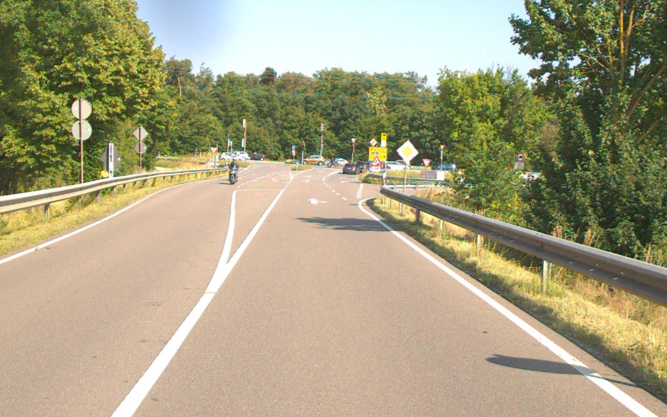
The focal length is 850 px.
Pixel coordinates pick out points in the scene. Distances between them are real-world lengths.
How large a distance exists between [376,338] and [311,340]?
2.04 ft

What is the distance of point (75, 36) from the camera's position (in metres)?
20.2

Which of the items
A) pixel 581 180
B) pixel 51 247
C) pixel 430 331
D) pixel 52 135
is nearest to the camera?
pixel 430 331

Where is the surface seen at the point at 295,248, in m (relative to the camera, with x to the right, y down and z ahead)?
(-0.70, 0.70, 15.61)

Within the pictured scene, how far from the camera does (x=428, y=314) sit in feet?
29.5

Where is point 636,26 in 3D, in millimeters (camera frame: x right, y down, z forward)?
(6328, -3614, 17525)

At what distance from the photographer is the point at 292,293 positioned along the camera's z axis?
1020 centimetres

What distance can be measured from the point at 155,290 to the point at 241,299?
47.3 inches

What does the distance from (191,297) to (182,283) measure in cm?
128

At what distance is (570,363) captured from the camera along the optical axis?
675cm

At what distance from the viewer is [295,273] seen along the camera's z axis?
475 inches

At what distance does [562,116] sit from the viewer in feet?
56.3

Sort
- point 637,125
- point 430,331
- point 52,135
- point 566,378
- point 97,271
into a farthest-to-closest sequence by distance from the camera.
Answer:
point 52,135
point 637,125
point 97,271
point 430,331
point 566,378

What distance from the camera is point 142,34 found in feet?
135

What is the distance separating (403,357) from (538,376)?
3.63ft

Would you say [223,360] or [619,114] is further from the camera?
[619,114]

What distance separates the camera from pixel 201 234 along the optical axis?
1813cm

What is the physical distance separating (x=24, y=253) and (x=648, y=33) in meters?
11.8

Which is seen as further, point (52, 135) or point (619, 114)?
point (52, 135)

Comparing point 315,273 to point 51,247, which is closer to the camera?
point 315,273

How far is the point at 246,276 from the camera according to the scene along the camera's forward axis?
38.3 ft

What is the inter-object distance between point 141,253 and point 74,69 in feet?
82.5

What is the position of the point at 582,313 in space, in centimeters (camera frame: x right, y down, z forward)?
(271, 108, 926)
